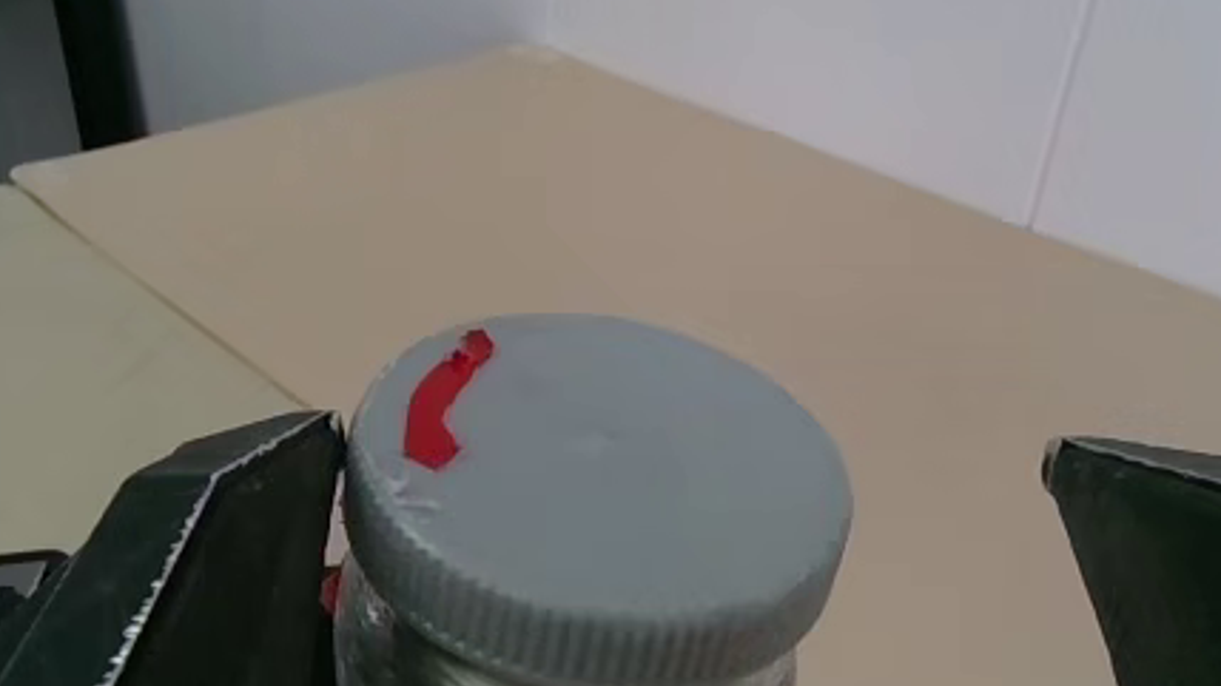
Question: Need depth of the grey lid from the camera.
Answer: The depth of the grey lid is 81 mm.

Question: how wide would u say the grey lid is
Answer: The physical width of the grey lid comes out to 38 mm.

